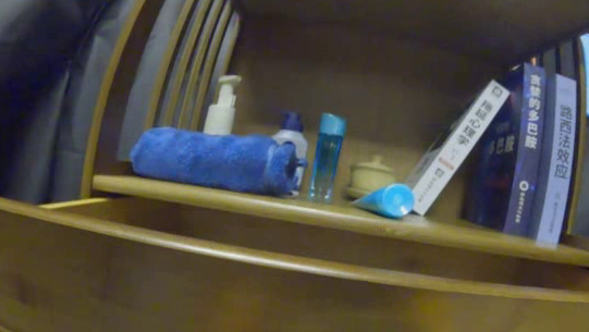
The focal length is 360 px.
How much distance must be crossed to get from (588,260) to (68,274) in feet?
1.372

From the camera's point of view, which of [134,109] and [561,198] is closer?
[561,198]

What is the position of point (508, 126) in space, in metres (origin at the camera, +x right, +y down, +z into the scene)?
(0.291, -0.076, 0.432)

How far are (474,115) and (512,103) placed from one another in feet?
0.209

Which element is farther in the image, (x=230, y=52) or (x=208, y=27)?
(x=230, y=52)

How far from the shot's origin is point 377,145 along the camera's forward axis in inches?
24.44

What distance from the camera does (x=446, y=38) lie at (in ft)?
1.902

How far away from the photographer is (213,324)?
12.8cm

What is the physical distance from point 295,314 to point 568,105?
17.72 inches

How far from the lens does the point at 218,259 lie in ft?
0.425

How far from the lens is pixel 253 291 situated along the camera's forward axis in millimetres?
127

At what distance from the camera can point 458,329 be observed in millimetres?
120

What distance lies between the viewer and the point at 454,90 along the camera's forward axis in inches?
24.59

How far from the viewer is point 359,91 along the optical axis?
63.2cm

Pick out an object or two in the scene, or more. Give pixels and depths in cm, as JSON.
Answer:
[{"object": "drawer", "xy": [333, 329], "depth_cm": 12.4}]

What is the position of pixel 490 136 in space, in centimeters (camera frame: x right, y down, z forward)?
(30.1, -6.6, 50.0)

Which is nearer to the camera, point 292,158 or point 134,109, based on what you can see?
point 292,158

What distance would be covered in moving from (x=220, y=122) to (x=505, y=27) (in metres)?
0.483
